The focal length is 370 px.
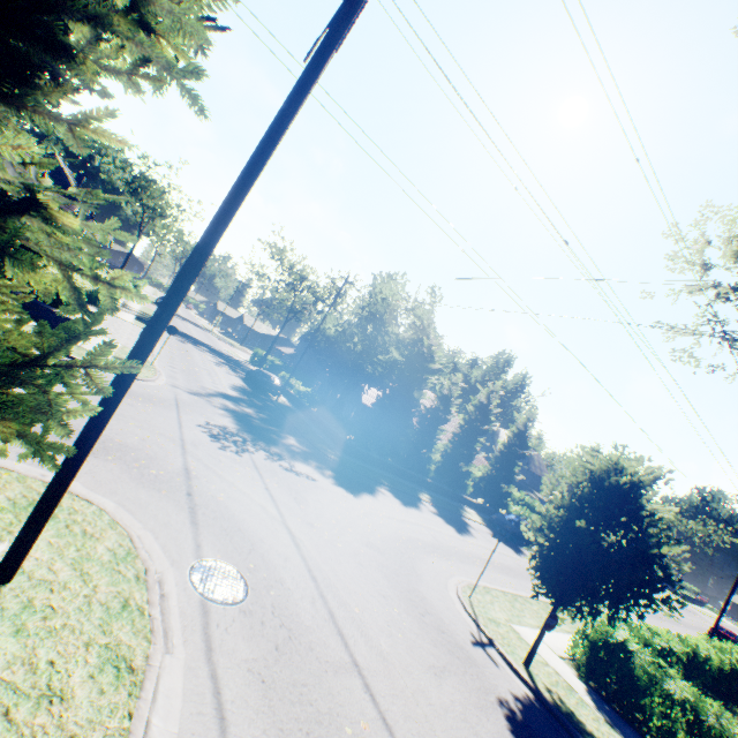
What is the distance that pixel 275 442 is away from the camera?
18.0 meters

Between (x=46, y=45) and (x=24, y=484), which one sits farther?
(x=24, y=484)

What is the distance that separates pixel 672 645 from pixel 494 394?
2007 centimetres

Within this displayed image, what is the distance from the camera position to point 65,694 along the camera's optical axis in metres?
3.74

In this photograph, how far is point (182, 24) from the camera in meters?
2.35

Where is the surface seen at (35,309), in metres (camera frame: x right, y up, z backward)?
(-14.02, 2.49, -15.50)

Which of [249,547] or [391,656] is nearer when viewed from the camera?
[391,656]

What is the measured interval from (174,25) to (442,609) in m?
12.5

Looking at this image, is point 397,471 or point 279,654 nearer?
point 279,654

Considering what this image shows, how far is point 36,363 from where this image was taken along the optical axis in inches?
79.4

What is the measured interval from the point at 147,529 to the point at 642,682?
42.6ft

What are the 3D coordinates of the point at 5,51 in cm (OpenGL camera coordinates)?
(-209, 182, -212)

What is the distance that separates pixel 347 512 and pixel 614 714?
9198 mm

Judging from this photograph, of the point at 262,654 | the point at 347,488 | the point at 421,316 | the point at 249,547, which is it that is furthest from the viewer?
the point at 421,316

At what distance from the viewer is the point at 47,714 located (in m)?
3.52

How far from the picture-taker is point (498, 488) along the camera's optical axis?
1400 inches

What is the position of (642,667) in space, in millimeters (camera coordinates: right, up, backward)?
(7393, -8047, -9961)

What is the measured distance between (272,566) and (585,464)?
335 inches

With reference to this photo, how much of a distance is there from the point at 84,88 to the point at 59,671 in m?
5.45

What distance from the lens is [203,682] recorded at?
4742 millimetres

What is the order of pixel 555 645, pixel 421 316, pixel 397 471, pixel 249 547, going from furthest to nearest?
pixel 421 316
pixel 397 471
pixel 555 645
pixel 249 547

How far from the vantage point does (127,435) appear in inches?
400

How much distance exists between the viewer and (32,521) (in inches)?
176
